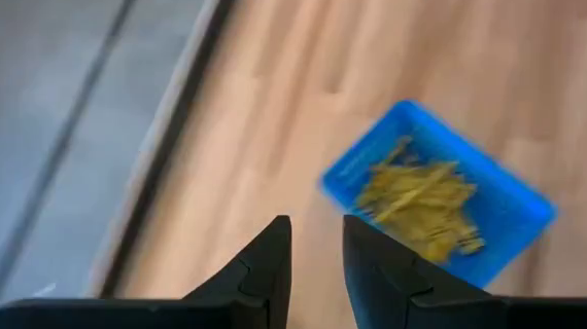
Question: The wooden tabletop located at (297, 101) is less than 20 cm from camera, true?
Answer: No

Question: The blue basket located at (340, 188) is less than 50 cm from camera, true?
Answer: Yes

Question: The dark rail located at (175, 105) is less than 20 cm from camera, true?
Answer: No

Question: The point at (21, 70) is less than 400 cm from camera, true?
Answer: Yes

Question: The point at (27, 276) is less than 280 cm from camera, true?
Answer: Yes

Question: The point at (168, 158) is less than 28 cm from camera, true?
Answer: No

